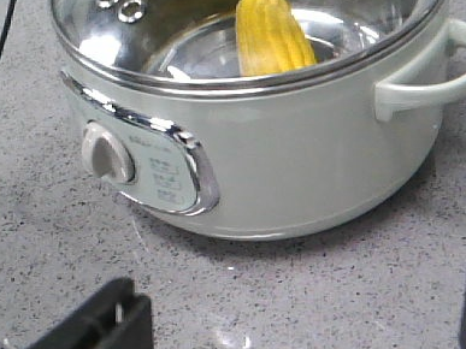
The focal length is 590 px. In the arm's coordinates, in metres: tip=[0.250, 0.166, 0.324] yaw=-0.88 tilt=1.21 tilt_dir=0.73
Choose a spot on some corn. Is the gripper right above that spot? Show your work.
Corn: at (272, 34)
Going straight down, the gripper lands: below the picture
Offset right in the picture ≈ -0.025 m
Offset up in the picture ≈ 0.274 m
Picture right, in the arm's axes = (cos(yaw), sin(yaw)) = (cos(-0.88), sin(-0.88)) = (0.637, -0.771)
Picture up, in the arm's axes = (-sin(yaw), cos(yaw)) = (0.771, 0.637)
Move = offset right × picture right + offset up × picture up = -0.025 × (0.637, -0.771) + 0.274 × (0.771, 0.637) = (0.195, 0.194) m
Goal = tip + move = (0.250, 0.166) + (0.195, 0.194) = (0.445, 0.360) m
Length of the move = √(0.195² + 0.194²) = 0.275 m
Lined up (within 0.02 m)? 0.275 ≥ 0.02, so no
